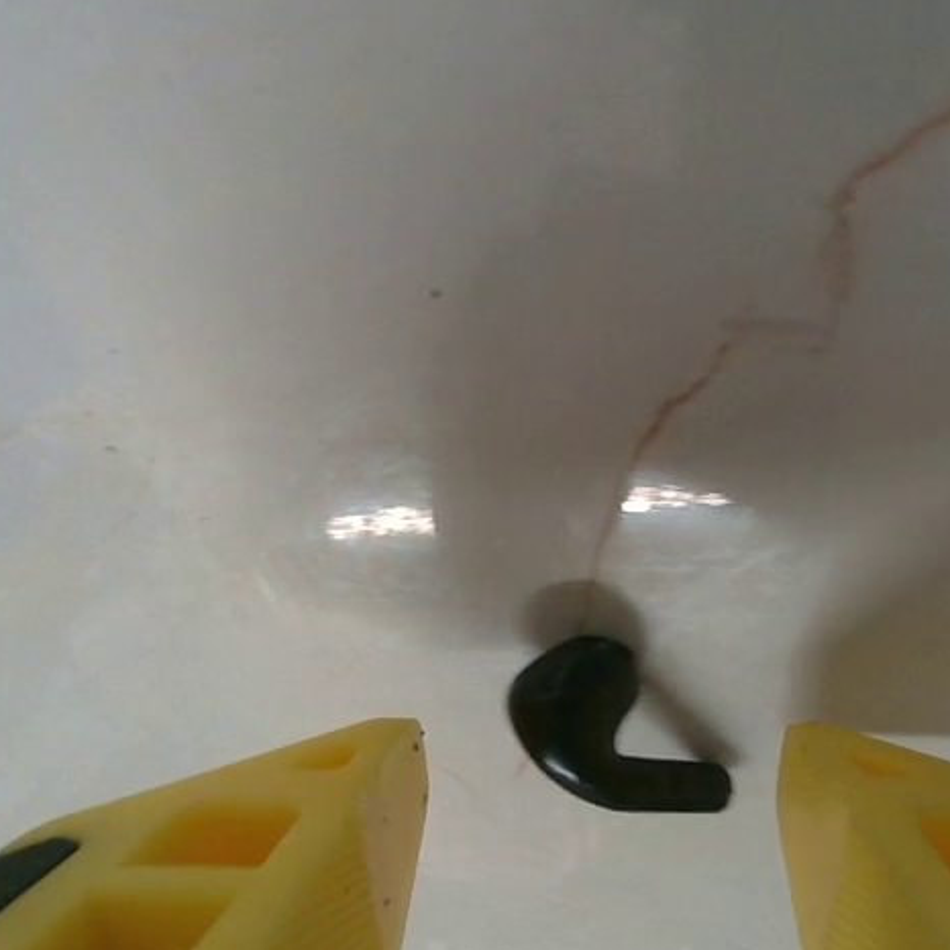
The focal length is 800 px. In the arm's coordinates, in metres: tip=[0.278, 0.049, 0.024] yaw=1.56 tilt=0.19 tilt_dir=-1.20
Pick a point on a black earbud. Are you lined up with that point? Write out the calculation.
Black earbud: at (569, 700)
Where the gripper would land: (602, 758)
Error right in the picture ≈ -0.004 m
Error up in the picture ≈ 0.006 m
Picture right, in the arm's axes = (cos(yaw), sin(yaw)) = (cos(1.56), sin(1.56)) = (0.011, 1.000)
Picture up, in the arm's axes = (-sin(yaw), cos(yaw)) = (-1.000, 0.011)
Move = error right * picture right + error up * picture up = -0.004 * (0.011, 1.000) + 0.006 * (-1.000, 0.011) = (-0.006, -0.004) m
New position = tip + move = (0.278, 0.049) + (-0.006, -0.004) = (0.272, 0.045) m
Distance to move = sqrt((-0.006)^2 + (-0.004)^2) = 0.007 m
Lined up (within 0.02 m)? 0.007 < 0.02, so yes
